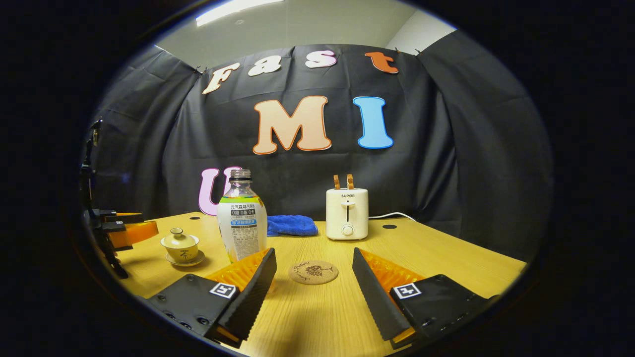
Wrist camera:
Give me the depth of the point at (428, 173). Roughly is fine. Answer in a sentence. The point at (428, 173) sits about 59 centimeters away.
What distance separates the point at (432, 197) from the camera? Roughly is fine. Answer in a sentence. Its depth is about 58 centimeters.
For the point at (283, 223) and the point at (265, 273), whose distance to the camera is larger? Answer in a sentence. It would be the point at (283, 223).
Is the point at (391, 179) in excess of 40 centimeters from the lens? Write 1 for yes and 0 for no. 1
